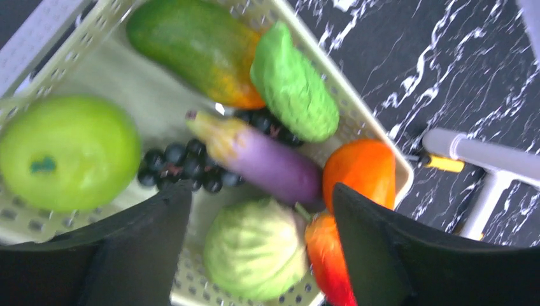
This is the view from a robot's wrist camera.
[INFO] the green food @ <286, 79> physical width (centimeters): 3.9
